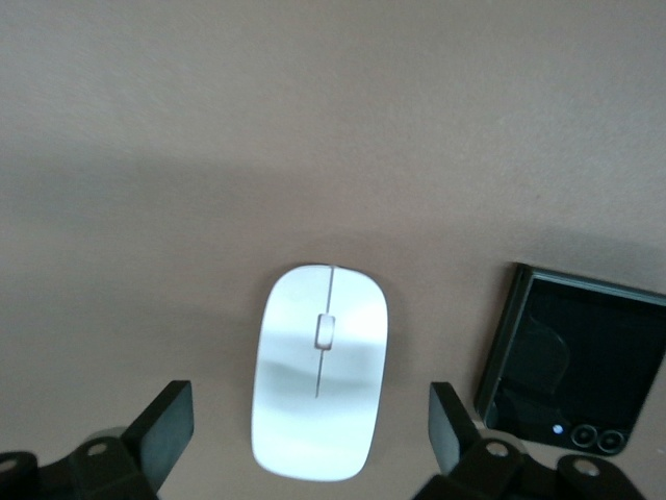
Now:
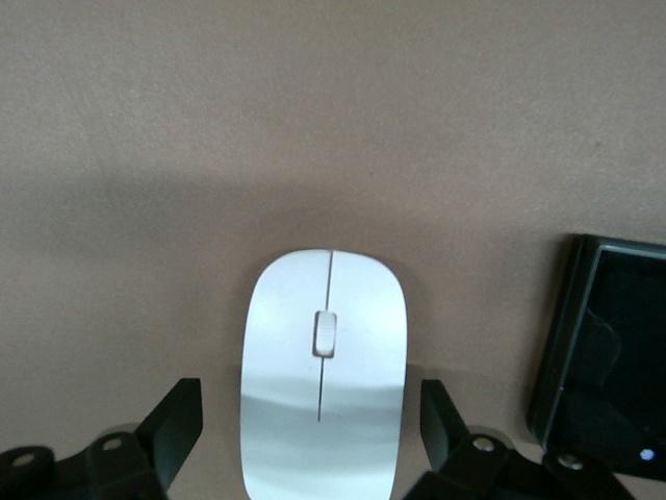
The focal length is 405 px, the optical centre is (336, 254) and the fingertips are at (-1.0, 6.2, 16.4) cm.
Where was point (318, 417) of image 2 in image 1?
[316, 394]
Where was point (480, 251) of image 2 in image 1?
[446, 272]
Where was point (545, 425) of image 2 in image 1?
[486, 406]
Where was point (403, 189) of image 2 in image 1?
[390, 221]
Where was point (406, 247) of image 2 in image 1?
[389, 265]
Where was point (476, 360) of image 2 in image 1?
[438, 355]
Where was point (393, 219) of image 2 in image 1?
[381, 243]
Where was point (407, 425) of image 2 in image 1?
[382, 402]
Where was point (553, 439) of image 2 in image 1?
[491, 416]
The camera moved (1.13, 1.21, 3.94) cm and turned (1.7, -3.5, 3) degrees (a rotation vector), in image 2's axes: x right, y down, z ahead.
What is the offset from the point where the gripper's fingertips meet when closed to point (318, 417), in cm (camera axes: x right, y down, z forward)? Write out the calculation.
Same point in image 1: (316, 394)
Lens distortion: small
Without the rotation = (316, 394) rotated by (-1.7, 3.5, -3) degrees = (348, 408)
Disparity in x = 348 - 318 = 30 px
Pixels from centre = 348 - 336 = 12 px
Depth = (focal length * move right - pixels from centre * move ahead) / disparity = (405 * 1.13 - 12 * 3.94) / 30 = (457.65 - 47.28) / 30 = 410.37 / 30 = 13.7 cm
Right of the camera = (x - centre x) * depth / focal length = (318 - 336) * 13.7 / 405 = -0.6 cm
Down from the camera = (y - centre y) * depth / focal length = (417 - 254) * 13.7 / 405 = 5.5 cm
Offset = (right, down, depth) - fingertips = (-0.6, 5.5, 13.7) - (-1.0, 6.2, 16.4) = (0.4, -0.7, -2.7) cm
Would closing now pinch that exact spot? maybe
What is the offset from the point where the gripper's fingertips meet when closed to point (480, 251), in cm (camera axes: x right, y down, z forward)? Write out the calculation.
Same point in image 1: (446, 272)
Lens distortion: small
Without the rotation = (446, 272) rotated by (-1.7, 3.5, -3) degrees = (474, 278)
Disparity in y = 278 - 251 = 27 px
Pixels from centre = 278 - 254 = 24 px
Depth = (focal length * move down - pixels from centre * move ahead) / disparity = (405 * 1.21 - 24 * 3.94) / 27 = (490.05 - 94.56) / 27 = 395.49 / 27 = 14.6 cm
Right of the camera = (x - centre x) * depth / focal length = (480 - 336) * 14.6 / 405 = 5.2 cm
Down from the camera = (y - centre y) * depth / focal length = (251 - 254) * 14.6 / 405 = -0.1 cm
Offset = (right, down, depth) - fingertips = (5.2, -0.1, 14.6) - (-1.0, 6.2, 16.4) = (6.2, -6.3, -1.8) cm
Would closing now pinch that exact spot? no
